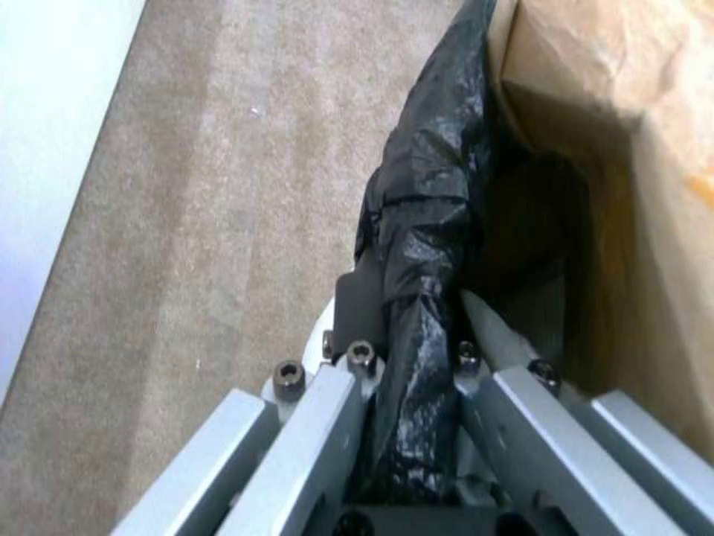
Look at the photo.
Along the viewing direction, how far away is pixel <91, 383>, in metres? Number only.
0.440
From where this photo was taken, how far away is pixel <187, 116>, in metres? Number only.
0.611
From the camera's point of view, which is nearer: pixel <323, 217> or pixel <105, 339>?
pixel <105, 339>
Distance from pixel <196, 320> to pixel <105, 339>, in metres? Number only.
0.108
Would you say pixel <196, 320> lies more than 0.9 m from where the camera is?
no
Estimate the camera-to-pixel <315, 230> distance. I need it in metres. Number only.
0.604
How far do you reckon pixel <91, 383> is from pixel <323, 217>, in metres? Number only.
0.359
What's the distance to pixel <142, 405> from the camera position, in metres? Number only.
0.448
